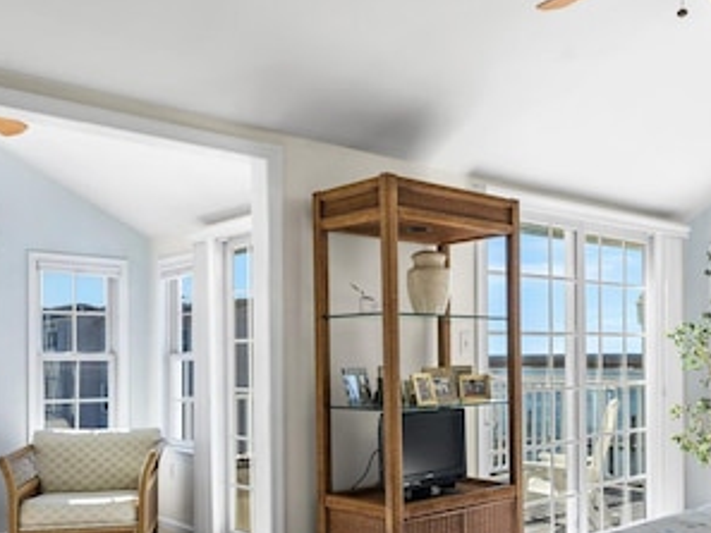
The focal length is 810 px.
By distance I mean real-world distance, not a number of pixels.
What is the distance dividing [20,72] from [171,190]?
2.54 meters

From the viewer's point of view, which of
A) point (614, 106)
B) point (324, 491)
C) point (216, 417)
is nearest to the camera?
point (324, 491)

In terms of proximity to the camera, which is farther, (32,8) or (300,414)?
(300,414)

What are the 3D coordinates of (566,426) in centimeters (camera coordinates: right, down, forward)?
(136, 103, 502)

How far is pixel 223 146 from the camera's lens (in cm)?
367

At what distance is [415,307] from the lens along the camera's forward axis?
382 cm

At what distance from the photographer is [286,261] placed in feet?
12.3

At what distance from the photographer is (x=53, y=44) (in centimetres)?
312

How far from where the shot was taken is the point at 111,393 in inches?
261

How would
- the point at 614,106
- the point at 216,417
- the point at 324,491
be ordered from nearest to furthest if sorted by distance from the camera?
the point at 324,491 < the point at 614,106 < the point at 216,417

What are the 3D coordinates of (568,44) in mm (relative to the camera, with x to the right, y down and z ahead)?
(995, -1024, 3776)

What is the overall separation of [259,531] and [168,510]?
9.70 ft

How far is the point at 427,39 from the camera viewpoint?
3491mm

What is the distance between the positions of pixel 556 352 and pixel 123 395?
356 cm

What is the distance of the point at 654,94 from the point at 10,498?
4484 mm

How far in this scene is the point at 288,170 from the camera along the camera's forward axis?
382 centimetres

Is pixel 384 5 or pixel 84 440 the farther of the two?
pixel 84 440

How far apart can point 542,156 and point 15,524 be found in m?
3.87

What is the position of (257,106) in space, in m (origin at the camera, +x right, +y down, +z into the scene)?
(-0.41, -0.68, 3.67)

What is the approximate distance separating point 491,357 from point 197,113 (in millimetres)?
2168

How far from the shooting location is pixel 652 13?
3.78 metres

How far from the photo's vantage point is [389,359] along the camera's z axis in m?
3.34
